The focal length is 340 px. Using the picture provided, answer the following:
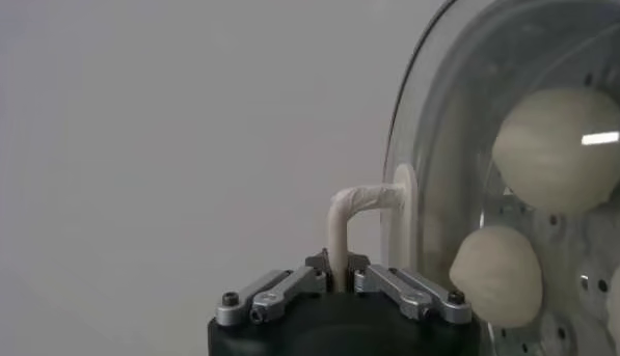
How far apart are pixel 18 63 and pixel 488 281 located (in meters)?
0.61

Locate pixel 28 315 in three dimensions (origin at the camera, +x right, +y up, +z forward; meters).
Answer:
(-0.361, -0.176, 0.438)

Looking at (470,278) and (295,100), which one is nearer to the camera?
(470,278)

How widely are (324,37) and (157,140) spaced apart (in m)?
0.28

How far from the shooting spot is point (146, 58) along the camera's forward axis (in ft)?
1.58

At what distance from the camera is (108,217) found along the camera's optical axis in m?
0.46

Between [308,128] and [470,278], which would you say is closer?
[470,278]

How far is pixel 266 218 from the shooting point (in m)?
0.48

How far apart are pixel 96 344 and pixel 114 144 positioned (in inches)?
10.35

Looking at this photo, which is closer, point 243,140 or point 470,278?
point 470,278

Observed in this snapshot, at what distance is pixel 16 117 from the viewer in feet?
1.49

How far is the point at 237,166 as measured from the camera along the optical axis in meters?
0.48

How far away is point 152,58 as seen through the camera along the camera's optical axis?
482 mm

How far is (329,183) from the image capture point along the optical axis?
48.5cm

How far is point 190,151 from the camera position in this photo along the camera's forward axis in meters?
0.48

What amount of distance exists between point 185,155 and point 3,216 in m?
0.24

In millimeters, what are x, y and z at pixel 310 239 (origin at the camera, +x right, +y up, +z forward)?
(0, -86, 479)

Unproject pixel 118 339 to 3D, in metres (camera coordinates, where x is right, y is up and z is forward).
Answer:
(-0.251, -0.213, 0.447)

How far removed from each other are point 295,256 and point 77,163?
1.049ft

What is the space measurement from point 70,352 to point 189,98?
0.37 m

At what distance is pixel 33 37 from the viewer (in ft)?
1.53
